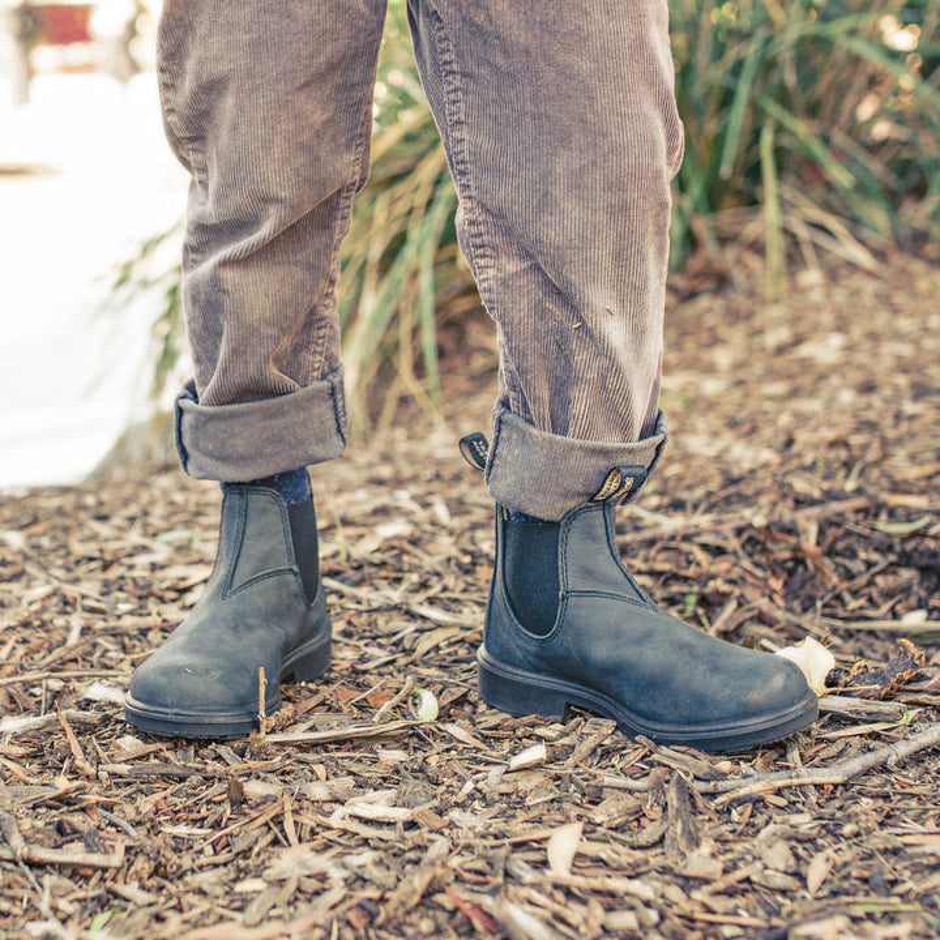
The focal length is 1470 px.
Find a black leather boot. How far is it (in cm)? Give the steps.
Position in the image: (620, 645)
Endpoints: (492, 582), (793, 731)
Apparent size = √((793 - 492)² + (731 - 582)²) = 336 px
Real size ≈ 20.5 cm
Depth = focal length · real size / apparent size = 1470 · 20.5 / 336 = 89.7 cm
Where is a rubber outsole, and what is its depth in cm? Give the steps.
Position in the image: (573, 695)
Endpoints: (479, 684), (808, 726)
Apparent size = √((808 - 479)² + (726 - 684)²) = 332 px
Real size ≈ 20.6 cm
Depth = focal length · real size / apparent size = 1470 · 20.6 / 332 = 91.2 cm
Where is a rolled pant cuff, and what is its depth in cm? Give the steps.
Position in the image: (556, 465)
Endpoints: (486, 471), (658, 456)
Apparent size = √((658 - 486)² + (471 - 456)²) = 173 px
Real size ≈ 10.2 cm
Depth = focal length · real size / apparent size = 1470 · 10.2 / 173 = 86.7 cm
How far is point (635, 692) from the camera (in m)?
0.884
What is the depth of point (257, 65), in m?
0.837
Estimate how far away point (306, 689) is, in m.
0.971
